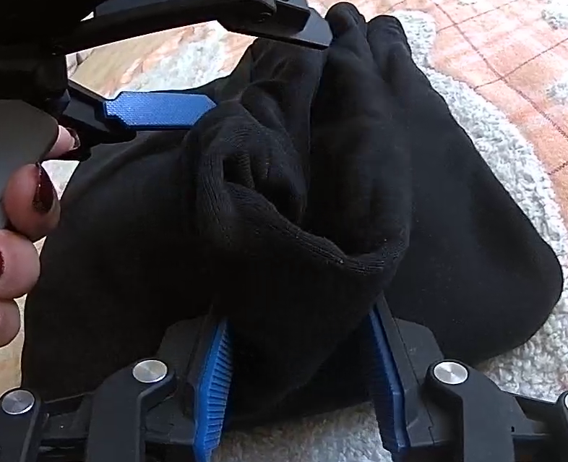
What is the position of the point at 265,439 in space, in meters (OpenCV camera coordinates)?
(-0.007, 0.075, 0.146)

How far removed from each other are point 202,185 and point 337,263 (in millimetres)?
37

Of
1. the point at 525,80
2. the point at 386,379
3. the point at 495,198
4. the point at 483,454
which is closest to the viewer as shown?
the point at 483,454

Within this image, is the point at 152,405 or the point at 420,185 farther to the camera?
the point at 420,185

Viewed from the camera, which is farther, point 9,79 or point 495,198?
point 495,198

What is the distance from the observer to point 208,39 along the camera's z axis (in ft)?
1.653

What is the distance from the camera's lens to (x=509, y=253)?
0.124 meters

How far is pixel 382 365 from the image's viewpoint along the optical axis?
87mm

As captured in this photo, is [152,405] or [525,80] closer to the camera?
[152,405]

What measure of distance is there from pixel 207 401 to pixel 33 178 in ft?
0.223

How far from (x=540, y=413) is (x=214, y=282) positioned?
7.8cm

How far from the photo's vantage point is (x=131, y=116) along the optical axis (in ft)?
0.588

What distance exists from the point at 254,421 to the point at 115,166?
137mm

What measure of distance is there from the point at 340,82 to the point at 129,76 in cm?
50.5

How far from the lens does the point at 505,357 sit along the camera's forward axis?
0.410ft

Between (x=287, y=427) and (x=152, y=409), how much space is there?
0.272ft

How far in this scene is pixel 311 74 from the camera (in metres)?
0.161

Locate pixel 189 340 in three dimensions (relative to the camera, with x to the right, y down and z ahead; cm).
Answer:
(-2.1, 2.5, 9.6)

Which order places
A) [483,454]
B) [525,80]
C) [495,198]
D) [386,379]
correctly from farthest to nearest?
[525,80] > [495,198] > [386,379] > [483,454]

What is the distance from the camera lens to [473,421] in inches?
2.53

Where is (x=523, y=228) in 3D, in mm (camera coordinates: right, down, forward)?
(74, 1, 124)

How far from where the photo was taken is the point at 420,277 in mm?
135

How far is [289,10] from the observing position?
0.448 feet
